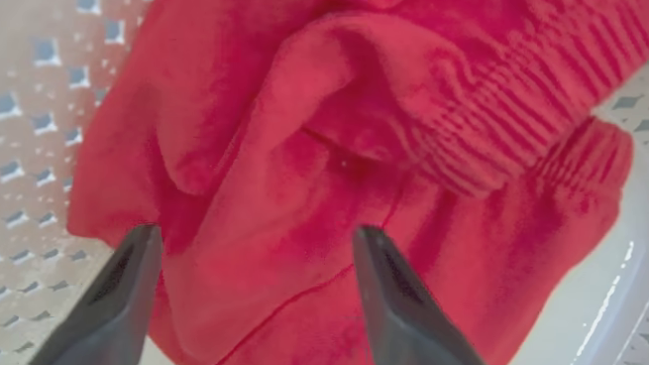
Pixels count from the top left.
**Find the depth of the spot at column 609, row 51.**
3.4 inches

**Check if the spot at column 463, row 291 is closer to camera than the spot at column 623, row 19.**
Nope

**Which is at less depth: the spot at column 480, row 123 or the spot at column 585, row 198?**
The spot at column 480, row 123

